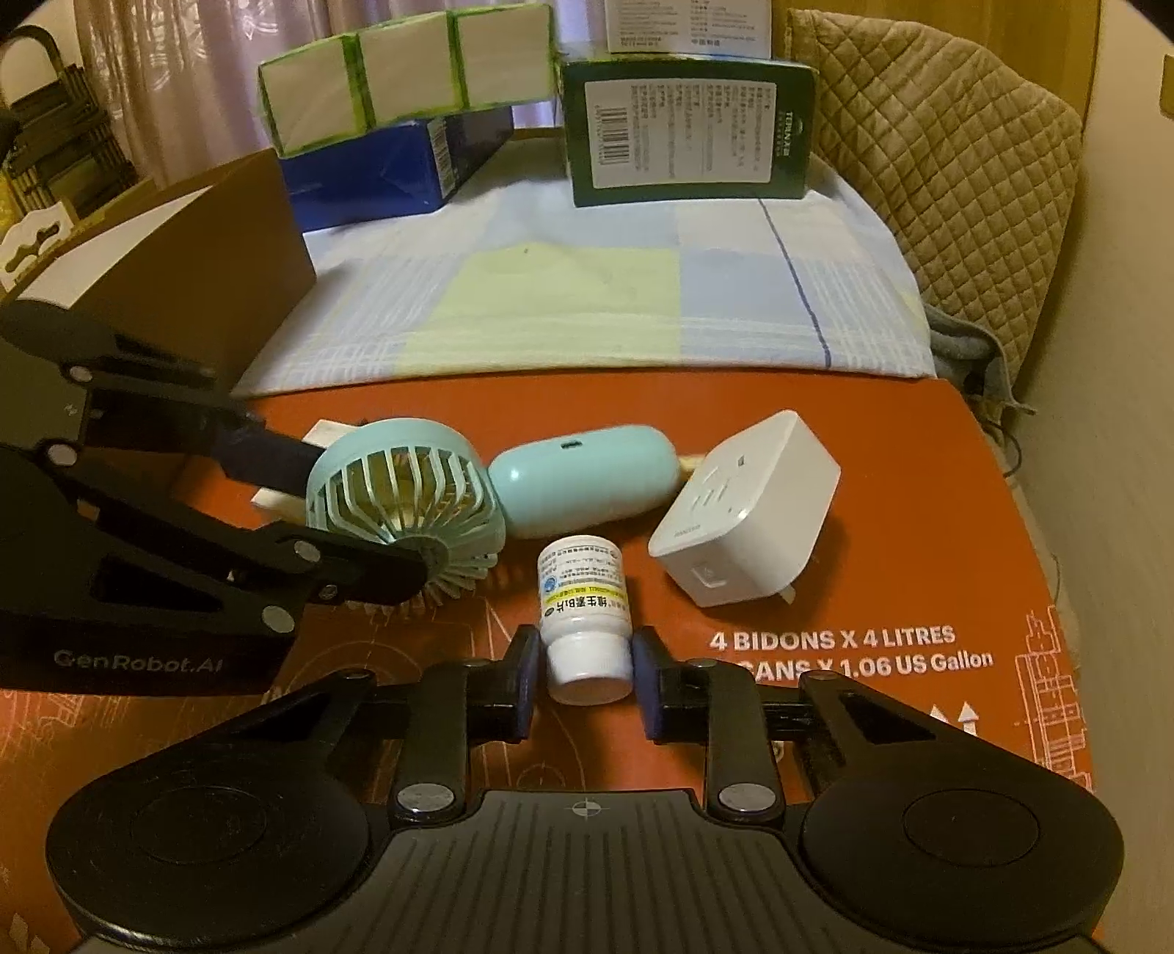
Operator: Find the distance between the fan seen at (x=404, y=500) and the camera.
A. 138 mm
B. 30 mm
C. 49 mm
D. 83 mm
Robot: A. 138 mm
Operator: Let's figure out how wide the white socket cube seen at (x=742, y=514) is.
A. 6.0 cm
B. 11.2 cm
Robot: A. 6.0 cm
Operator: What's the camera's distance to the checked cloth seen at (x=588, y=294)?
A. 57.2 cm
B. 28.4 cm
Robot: B. 28.4 cm
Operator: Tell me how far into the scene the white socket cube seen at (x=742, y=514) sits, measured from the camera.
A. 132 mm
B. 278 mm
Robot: A. 132 mm
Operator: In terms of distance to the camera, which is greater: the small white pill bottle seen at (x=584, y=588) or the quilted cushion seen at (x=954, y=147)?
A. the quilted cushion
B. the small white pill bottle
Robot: A. the quilted cushion
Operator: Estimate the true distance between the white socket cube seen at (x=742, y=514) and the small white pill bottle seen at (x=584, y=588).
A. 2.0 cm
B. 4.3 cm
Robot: B. 4.3 cm
